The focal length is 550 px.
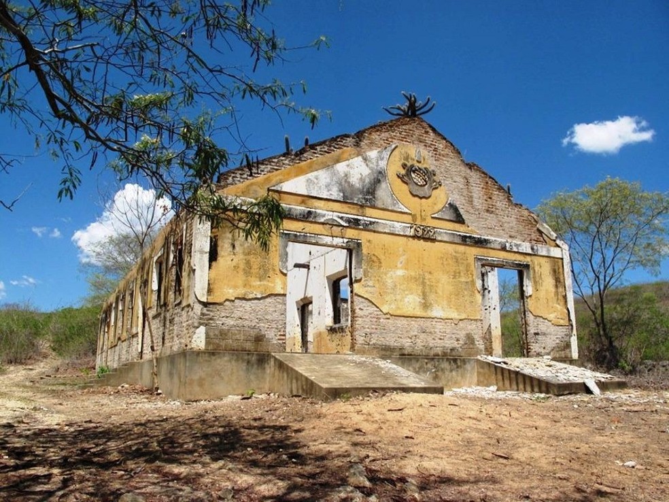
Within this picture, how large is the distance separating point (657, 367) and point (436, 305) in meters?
9.91

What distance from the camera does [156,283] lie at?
1380 cm

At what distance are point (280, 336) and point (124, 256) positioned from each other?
84.2 ft

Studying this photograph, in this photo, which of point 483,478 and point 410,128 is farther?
point 410,128

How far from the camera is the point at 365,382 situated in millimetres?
8523

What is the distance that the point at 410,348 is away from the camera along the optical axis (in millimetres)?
12195

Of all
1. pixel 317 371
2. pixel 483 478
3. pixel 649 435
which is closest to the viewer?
pixel 483 478

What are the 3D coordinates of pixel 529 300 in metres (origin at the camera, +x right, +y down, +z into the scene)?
(4.97, 1.26, 14.14)

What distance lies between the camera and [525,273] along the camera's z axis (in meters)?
14.4

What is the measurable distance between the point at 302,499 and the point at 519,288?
1186cm

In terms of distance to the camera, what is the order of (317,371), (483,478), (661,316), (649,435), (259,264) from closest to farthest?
(483,478) → (649,435) → (317,371) → (259,264) → (661,316)

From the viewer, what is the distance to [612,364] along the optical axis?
63.0ft

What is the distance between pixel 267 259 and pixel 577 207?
591 inches

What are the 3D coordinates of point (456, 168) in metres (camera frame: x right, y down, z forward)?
(3.17, -2.15, 14.41)

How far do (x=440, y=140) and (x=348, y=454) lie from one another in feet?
35.5

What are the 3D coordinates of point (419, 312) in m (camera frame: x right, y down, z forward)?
(1.91, 1.39, 12.47)

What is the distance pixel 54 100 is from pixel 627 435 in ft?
23.0

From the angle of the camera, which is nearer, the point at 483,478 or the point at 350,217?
the point at 483,478

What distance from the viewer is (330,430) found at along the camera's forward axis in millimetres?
6035

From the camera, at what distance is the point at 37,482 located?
4.02 meters

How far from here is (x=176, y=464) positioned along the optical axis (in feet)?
15.1

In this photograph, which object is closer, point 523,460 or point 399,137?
point 523,460

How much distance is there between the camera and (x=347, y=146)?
12.8 metres
